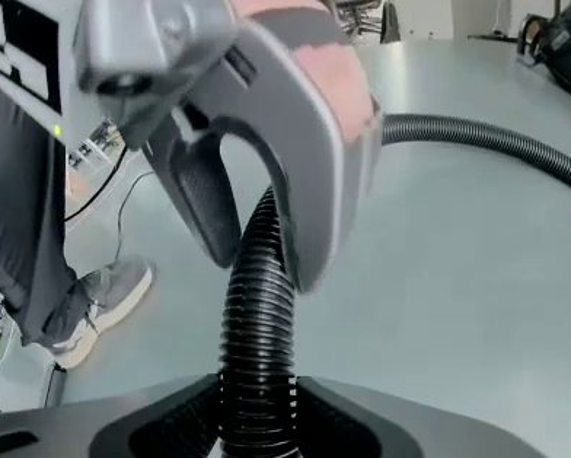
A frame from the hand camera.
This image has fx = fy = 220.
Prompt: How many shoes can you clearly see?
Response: One shoe

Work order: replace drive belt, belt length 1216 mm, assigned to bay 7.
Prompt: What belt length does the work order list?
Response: 1216 mm

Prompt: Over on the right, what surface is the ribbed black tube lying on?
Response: The ribbed black tube is lying on the smooth, pale floor.

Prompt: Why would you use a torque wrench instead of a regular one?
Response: It lets you tighten a fastener to a specified torque, so it isn't left loose or overtightened.

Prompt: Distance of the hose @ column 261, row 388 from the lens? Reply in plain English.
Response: 8.4 cm or so.

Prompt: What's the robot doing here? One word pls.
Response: Grasping

